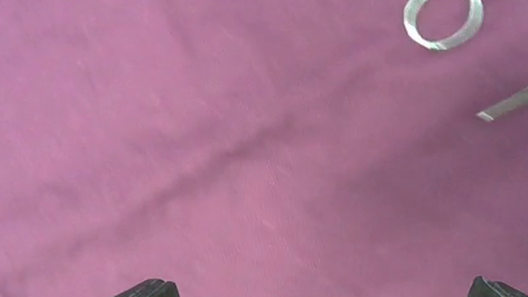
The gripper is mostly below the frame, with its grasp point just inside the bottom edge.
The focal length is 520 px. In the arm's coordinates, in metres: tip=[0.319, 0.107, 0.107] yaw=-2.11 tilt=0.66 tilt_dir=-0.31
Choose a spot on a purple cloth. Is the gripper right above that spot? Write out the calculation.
Purple cloth: pixel (186, 97)
Going straight down, the gripper lands at: (354, 212)
Offset right in the picture ~ -0.081 m
Offset up in the picture ~ 0.054 m
Picture right, in the arm's axes = (cos(yaw), sin(yaw)) = (cos(-2.11), sin(-2.11)) = (-0.513, -0.858)
Picture up, in the arm's axes = (-sin(yaw), cos(yaw)) = (0.858, -0.513)
Move = offset right * picture right + offset up * picture up = -0.081 * (-0.513, -0.858) + 0.054 * (0.858, -0.513) = (0.088, 0.042) m
New position = tip + move = (0.319, 0.107) + (0.088, 0.042) = (0.407, 0.149) m
Length of the move = sqrt(0.088**2 + 0.042**2) = 0.098 m
Lined up (within 0.02 m)? 0.098 >= 0.02, so no
